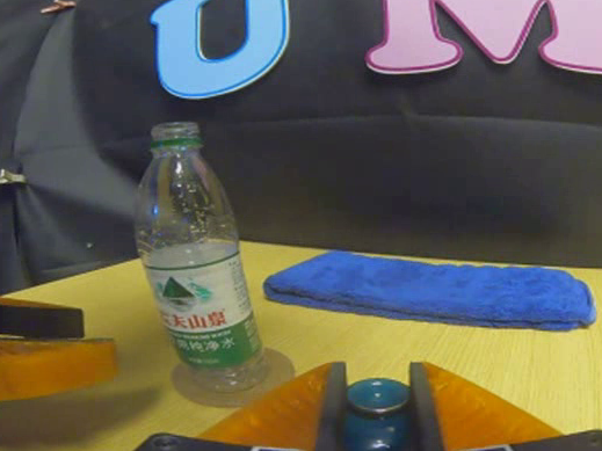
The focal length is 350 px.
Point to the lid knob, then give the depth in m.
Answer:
(376, 405), 0.111 m

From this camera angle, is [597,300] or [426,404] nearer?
[426,404]

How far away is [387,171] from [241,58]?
0.325 metres

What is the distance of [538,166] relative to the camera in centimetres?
36.3

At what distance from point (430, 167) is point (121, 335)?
0.450m

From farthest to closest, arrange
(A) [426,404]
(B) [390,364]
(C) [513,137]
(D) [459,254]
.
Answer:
(D) [459,254], (C) [513,137], (B) [390,364], (A) [426,404]

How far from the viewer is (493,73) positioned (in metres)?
0.346

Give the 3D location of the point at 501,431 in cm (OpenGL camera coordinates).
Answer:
(5.3, -6.6, -6.9)

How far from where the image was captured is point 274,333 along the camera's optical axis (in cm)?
31.6

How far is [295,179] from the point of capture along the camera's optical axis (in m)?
0.563

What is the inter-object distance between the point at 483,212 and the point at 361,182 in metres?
0.181

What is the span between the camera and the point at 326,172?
52.8 centimetres

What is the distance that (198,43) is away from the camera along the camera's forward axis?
54.0cm

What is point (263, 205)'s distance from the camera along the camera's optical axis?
62.2 centimetres

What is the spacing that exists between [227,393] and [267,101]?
0.470 meters

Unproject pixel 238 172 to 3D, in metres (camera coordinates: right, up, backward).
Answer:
(-0.115, 0.108, -0.617)

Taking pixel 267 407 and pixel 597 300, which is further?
pixel 597 300

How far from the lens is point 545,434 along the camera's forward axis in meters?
0.060
